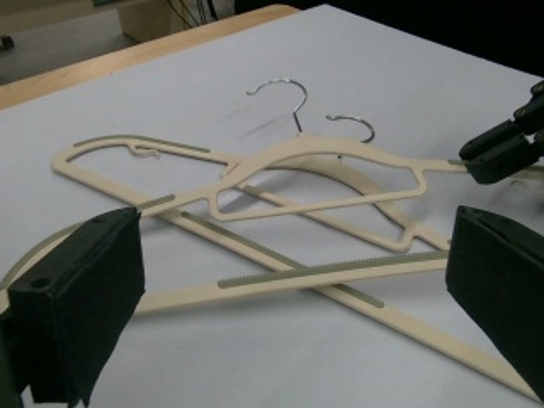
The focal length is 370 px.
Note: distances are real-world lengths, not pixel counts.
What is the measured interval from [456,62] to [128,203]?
44.8 cm

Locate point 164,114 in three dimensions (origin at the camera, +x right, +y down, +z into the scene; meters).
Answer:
(-0.109, -0.090, 0.366)

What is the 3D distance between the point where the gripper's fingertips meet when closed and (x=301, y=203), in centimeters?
17.7

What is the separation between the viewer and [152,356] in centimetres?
20.0

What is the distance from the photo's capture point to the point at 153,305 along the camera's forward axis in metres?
0.217

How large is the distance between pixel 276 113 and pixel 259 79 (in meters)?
0.073

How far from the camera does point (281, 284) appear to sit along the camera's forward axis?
0.222 meters

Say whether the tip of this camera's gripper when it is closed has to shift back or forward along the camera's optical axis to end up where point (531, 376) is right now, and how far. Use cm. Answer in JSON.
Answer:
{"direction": "back", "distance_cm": 3.9}

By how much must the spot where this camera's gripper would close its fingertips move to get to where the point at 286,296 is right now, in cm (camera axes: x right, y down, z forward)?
(0.4, 5.1, 11.8)

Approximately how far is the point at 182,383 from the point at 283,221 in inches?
5.09

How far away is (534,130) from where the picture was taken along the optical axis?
27.1 cm

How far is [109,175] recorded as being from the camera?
0.299 metres

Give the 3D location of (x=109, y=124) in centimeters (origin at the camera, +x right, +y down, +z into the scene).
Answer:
(-15.7, -7.6, 34.9)

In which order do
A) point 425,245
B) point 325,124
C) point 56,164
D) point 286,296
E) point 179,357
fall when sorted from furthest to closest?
point 325,124
point 56,164
point 425,245
point 286,296
point 179,357

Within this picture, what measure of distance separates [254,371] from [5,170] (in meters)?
0.260

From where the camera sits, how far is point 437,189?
0.312 meters

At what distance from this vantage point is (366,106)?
15.71 inches

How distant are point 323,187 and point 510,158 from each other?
131mm

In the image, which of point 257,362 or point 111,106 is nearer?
point 257,362

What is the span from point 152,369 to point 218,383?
0.037 m

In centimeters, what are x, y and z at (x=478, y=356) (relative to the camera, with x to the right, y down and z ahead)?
(11.5, 8.5, 21.0)

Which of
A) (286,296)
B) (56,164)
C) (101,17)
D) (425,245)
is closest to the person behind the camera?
(286,296)

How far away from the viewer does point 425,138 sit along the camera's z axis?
36.3 centimetres

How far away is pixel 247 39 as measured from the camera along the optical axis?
1.658ft

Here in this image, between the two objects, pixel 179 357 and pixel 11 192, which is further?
pixel 11 192

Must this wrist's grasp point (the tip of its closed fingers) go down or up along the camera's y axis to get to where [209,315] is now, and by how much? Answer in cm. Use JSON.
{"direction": "down", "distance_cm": 5.9}

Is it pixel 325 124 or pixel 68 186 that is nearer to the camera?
pixel 68 186
